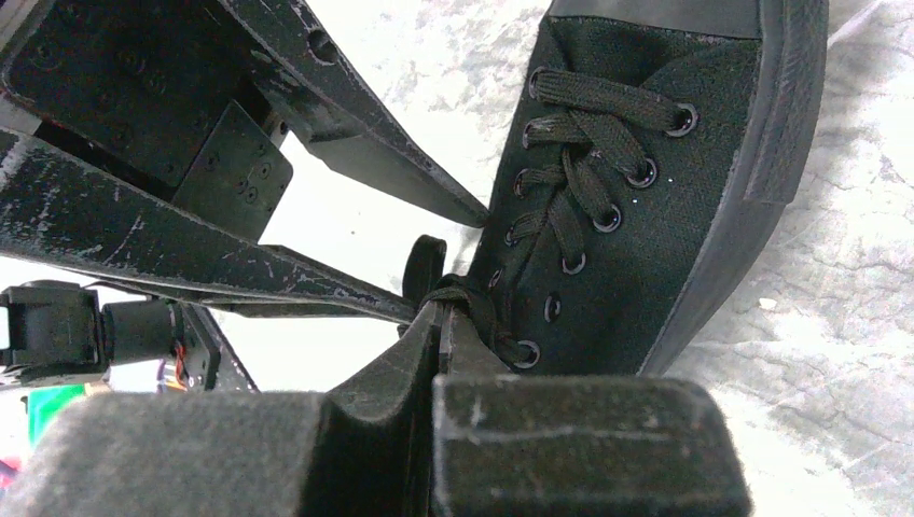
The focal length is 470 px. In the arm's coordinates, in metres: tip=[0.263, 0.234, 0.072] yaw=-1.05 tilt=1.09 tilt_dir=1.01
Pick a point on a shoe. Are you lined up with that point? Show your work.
Shoe: pixel (667, 112)
Spot straight below the gripper: (554, 304)
Offset right in the image ≈ 0.062 m
Offset up in the image ≈ 0.056 m
Image right, in the arm's axes = (cos(yaw), sin(yaw)) = (cos(-1.05), sin(-1.05)) = (0.498, -0.867)
Image up, in the arm's axes = (-sin(yaw), cos(yaw)) = (0.867, 0.498)
Move = offset right × image right + offset up × image up = 0.062 × (0.498, -0.867) + 0.056 × (0.867, 0.498) = (0.079, -0.026) m
New position = tip + move = (0.263, 0.234) + (0.079, -0.026) = (0.342, 0.208) m
Distance to move = √(0.079² + (-0.026)²) = 0.083 m
Lined up (within 0.02 m)? 0.083 ≥ 0.02, so no
